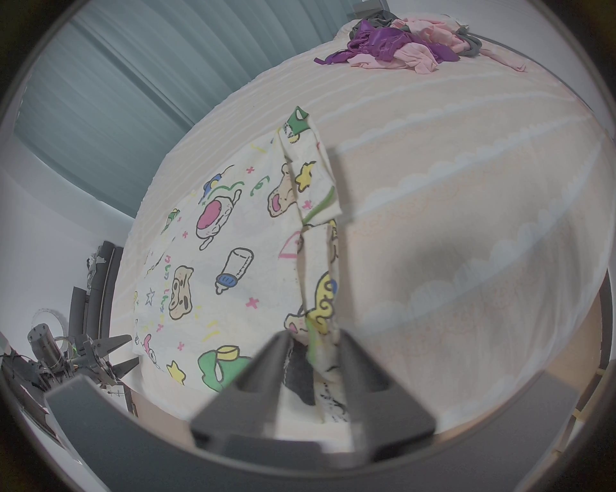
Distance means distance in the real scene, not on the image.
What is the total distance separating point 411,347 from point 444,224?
0.077 metres

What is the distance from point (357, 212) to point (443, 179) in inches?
2.86

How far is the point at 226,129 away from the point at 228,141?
112 mm

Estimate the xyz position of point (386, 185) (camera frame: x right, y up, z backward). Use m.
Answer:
(0.060, 0.047, -0.116)

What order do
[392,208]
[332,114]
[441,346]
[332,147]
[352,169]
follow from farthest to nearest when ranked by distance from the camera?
[332,114] → [332,147] → [352,169] → [392,208] → [441,346]

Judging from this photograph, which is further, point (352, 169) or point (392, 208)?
point (352, 169)

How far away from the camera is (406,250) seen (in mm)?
93

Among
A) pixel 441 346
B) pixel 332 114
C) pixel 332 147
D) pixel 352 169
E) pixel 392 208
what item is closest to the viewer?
pixel 441 346

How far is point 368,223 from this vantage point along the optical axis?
11.1 centimetres

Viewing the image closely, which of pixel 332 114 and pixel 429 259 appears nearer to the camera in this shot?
pixel 429 259

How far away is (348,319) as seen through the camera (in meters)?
0.092

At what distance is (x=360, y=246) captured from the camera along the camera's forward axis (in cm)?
10.7

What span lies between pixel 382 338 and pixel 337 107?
0.263 m

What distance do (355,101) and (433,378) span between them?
29.2 centimetres

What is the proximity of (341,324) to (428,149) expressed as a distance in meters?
0.156

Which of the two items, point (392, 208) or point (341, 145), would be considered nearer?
point (392, 208)

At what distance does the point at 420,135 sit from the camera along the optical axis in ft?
0.389

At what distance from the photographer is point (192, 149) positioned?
18.45 inches

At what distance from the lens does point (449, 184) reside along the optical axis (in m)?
0.094

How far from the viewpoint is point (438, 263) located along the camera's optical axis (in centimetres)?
8.2

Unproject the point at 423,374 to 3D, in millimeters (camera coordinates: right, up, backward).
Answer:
(62, -69, -64)

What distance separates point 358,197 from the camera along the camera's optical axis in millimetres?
122

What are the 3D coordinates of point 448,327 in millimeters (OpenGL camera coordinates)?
(76, -44, -67)
